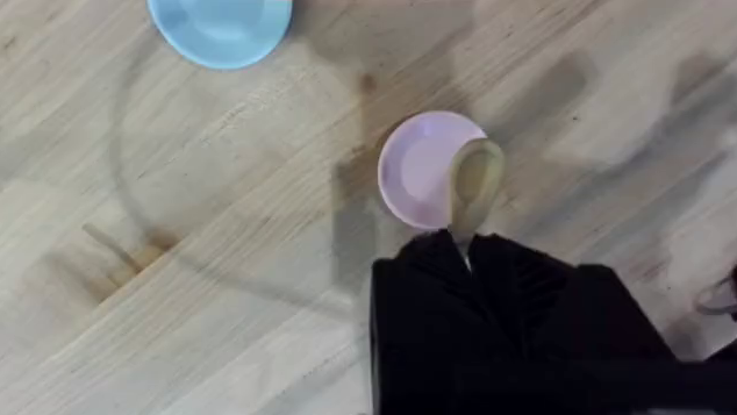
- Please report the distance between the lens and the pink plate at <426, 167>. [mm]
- The depth is 288 mm.
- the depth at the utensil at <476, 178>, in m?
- About 0.188 m from the camera.
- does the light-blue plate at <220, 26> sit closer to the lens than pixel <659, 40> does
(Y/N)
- Y.
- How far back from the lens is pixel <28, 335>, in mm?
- The depth is 287 mm.
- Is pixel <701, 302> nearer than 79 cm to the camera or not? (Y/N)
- Y.
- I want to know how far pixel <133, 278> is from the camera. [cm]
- Roughly 28.7 cm from the viewpoint.
